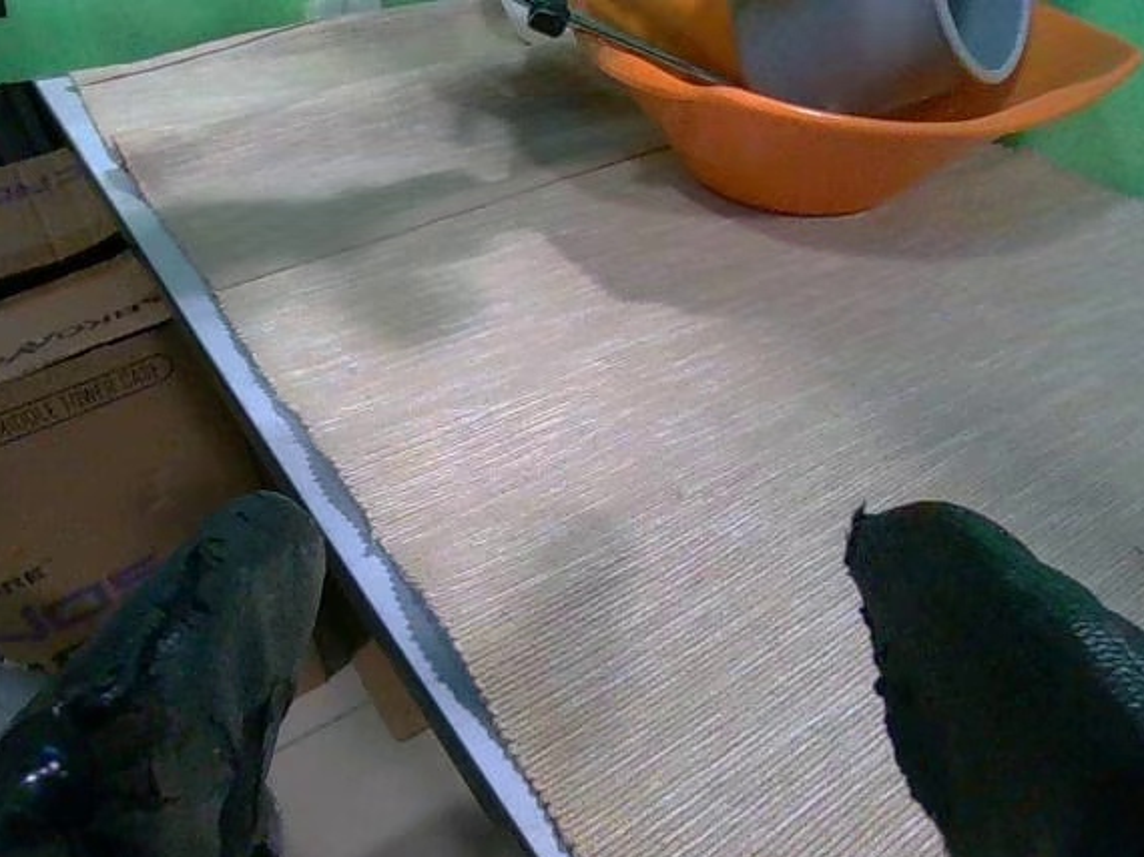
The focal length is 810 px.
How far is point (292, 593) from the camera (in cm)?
8.8
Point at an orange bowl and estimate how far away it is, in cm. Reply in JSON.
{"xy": [771, 155], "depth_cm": 26.0}
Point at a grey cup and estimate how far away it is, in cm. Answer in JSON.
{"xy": [825, 55], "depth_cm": 27.3}
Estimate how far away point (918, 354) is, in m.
0.235
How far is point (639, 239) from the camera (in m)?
0.285
